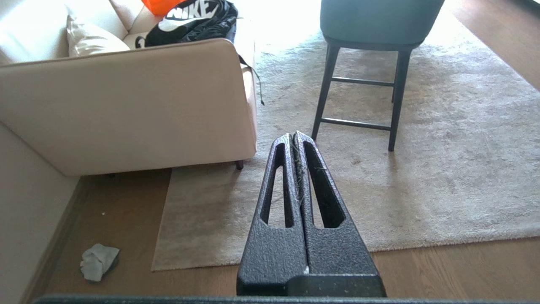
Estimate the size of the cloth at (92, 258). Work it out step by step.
Actual size ~ 11.8 cm
Opposite edges: (83, 253), (109, 268)
Size in the image = sqrt((109 - 83)**2 + (268 - 253)**2) = 30 px
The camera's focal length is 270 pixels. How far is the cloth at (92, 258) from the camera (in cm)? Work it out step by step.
Depth = focal length * actual size / size in the image = 270 * 11.8 / 30 = 106.2 cm
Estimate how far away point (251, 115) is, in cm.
102.4
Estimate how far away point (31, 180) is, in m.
1.025
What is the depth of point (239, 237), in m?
1.083
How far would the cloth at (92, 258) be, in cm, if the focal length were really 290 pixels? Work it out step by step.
Depth = focal length * actual size / size in the image = 290 * 11.8 / 30 = 114.1 cm
